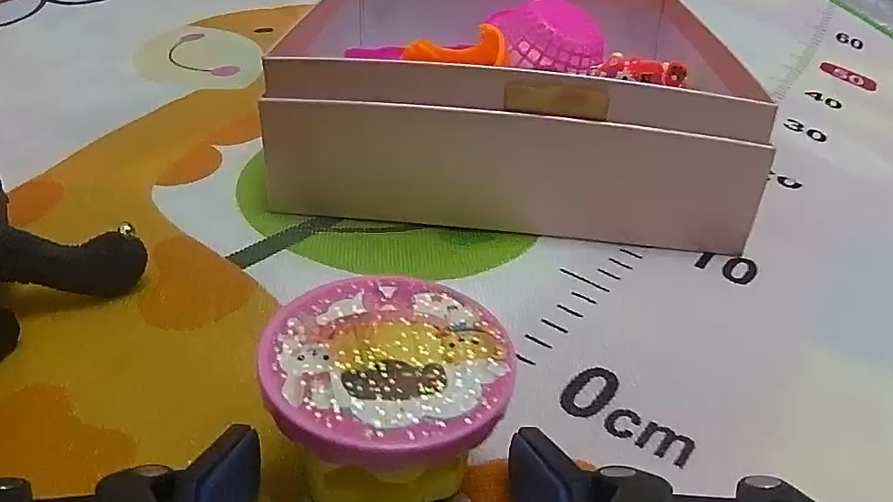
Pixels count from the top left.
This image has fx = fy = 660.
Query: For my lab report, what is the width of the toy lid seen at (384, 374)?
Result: 0.048 m
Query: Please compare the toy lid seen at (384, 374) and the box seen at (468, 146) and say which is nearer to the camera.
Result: the toy lid
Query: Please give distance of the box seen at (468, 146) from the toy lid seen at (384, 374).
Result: 0.135 m
